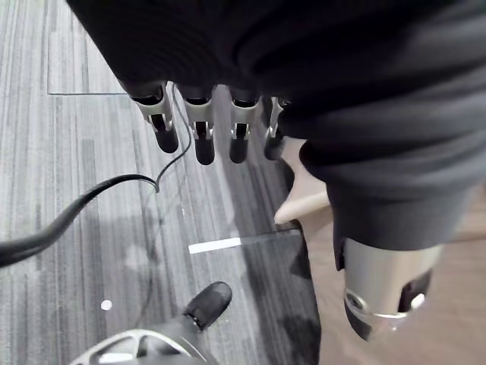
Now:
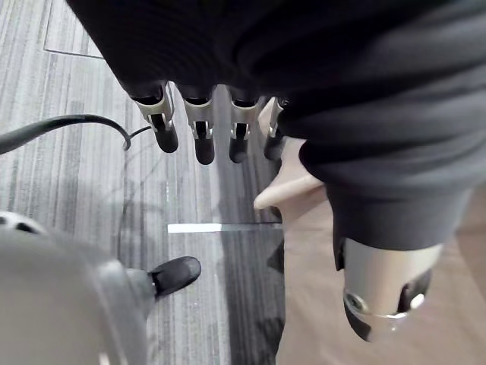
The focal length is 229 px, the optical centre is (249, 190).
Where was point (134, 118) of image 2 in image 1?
[142, 148]
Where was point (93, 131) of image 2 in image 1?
[105, 166]
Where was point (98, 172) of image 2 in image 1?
[116, 205]
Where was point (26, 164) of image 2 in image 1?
[48, 208]
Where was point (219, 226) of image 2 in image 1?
[238, 240]
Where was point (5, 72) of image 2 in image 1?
[15, 121]
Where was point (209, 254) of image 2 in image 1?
[233, 269]
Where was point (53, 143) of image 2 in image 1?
[70, 183]
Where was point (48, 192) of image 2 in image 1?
[72, 231]
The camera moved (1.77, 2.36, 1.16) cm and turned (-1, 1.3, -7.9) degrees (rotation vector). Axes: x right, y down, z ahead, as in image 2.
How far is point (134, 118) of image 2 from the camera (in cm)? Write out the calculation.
In image 1: (142, 148)
Lens distortion: small
With the camera's turn undone = (142, 148) rotated by (1, -1.3, 7.9) degrees = (142, 128)
Parallax in y = 128 − 118 = 10 px
Pixels from centre = 128 − 190 = -62 px
Depth = (focal length × move down − pixels from centre × move ahead) ÷ parallax = (229 × 2.36 − (-62) × 1.16) ÷ 10 = (540.44 − (-71.92)) ÷ 10 = 612.36 ÷ 10 = 61.2 cm
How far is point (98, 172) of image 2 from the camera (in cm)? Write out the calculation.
In image 1: (116, 205)
Lens distortion: small
With the camera's turn undone = (116, 205) rotated by (1, -1.3, 7.9) degrees = (108, 182)
Parallax in x = 108 − 98 = 10 px
Pixels from centre = 108 − 249 = -141 px
Depth = (focal length × move right − pixels from centre × move ahead) ÷ parallax = (229 × 1.77 − (-141) × 1.16) ÷ 10 = (405.33 − (-163.56)) ÷ 10 = 568.89 ÷ 10 = 56.9 cm
